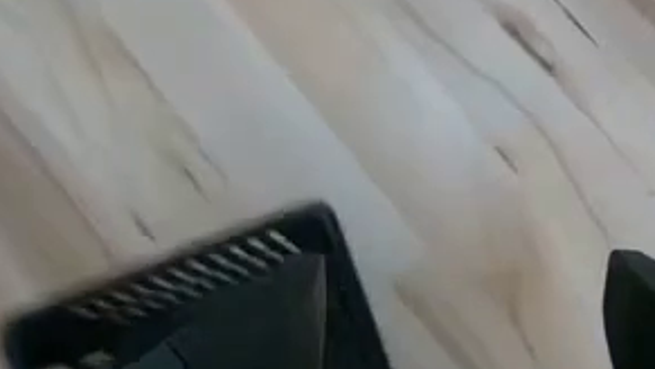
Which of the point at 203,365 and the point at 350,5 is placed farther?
the point at 350,5

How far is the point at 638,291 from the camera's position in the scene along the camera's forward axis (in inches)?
3.60

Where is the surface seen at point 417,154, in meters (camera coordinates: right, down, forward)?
(0.036, -0.012, 0.284)

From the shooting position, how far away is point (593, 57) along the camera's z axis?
0.278 metres

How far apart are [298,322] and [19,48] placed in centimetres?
26.2

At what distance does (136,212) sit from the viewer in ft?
0.977

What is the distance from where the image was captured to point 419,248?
28.1cm

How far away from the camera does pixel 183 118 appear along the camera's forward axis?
29.9cm

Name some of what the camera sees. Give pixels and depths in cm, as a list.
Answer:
- black basket (178, 302): 26.8 cm

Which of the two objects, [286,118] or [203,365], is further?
[286,118]

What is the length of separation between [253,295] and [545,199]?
0.682 feet

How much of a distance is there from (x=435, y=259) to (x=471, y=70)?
7.5cm

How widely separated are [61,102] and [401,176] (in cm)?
14.0

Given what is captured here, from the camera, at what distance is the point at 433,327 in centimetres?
27.8

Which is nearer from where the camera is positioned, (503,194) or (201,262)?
(201,262)

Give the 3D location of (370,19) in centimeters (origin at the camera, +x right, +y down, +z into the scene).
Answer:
(1.8, -6.6, 29.2)

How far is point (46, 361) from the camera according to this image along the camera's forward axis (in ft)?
0.823

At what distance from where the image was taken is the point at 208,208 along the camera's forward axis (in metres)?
0.294
